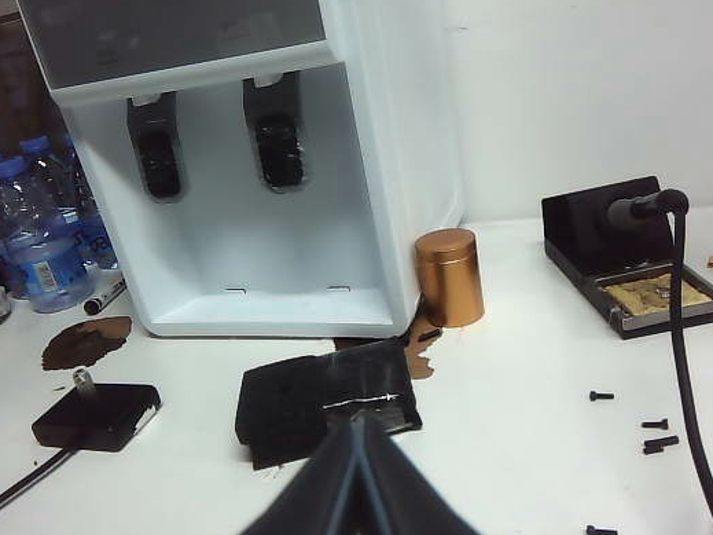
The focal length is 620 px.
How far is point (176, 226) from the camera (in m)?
0.536
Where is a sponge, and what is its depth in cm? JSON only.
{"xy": [327, 400], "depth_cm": 36.9}
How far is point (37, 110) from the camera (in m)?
1.756
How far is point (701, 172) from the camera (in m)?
0.573
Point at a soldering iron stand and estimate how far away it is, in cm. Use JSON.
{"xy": [634, 263], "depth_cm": 46.2}
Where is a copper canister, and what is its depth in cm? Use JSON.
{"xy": [448, 278], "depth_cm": 45.6}
